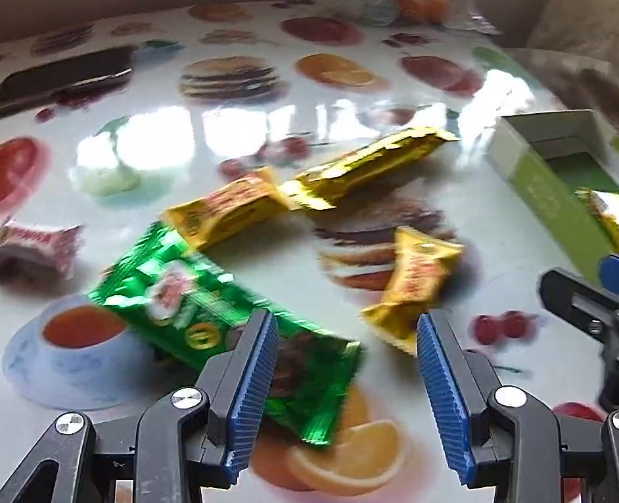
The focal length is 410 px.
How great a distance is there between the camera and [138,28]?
41.2 centimetres

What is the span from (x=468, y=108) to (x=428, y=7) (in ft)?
0.71

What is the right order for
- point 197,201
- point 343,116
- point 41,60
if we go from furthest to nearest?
1. point 41,60
2. point 343,116
3. point 197,201

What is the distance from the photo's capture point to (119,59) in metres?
0.34

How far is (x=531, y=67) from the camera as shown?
0.58 meters

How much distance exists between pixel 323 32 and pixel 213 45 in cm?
13.3

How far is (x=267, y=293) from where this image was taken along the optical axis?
21.4 cm

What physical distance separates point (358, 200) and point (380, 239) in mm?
34

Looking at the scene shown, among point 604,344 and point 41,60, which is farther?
point 41,60

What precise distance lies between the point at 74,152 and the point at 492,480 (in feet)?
1.05

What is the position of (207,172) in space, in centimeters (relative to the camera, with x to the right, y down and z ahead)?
(-6.9, -5.2, 26.5)

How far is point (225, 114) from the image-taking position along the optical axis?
30.7cm

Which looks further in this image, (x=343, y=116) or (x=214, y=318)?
(x=343, y=116)

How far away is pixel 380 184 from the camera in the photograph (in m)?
0.27

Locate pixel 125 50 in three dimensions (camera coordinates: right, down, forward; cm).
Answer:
(-19.6, -20.2, 35.1)

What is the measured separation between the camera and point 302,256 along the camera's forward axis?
0.23 metres

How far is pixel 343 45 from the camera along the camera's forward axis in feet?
1.33

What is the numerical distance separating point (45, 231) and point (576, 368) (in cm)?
32.1

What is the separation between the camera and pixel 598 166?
0.31 meters

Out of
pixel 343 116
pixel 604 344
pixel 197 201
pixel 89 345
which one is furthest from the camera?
pixel 343 116

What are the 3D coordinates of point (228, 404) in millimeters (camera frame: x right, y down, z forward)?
(-17, 31, 78)

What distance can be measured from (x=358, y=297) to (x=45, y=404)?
0.18 metres
